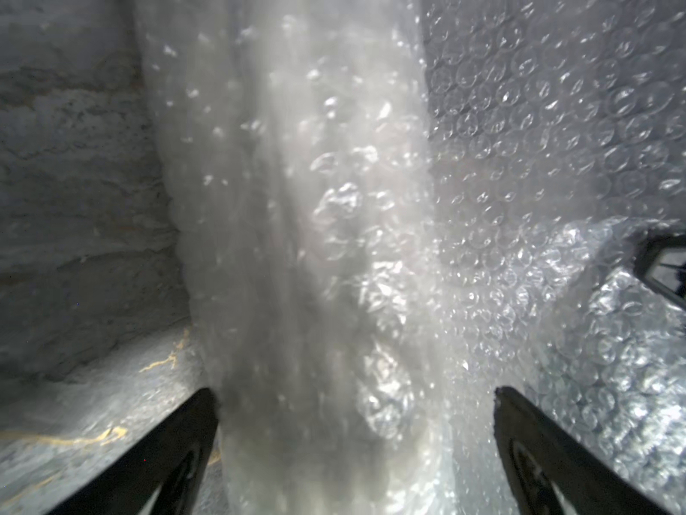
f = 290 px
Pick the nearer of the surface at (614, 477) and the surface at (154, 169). The surface at (614, 477).
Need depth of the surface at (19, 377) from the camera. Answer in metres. 0.104 metres.
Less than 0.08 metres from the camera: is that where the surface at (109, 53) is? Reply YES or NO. NO.
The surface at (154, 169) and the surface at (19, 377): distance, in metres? 0.079 metres.
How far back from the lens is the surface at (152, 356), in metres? 0.125 metres.
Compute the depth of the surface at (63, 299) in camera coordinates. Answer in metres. 0.108 metres.
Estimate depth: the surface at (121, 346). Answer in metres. 0.118 metres.
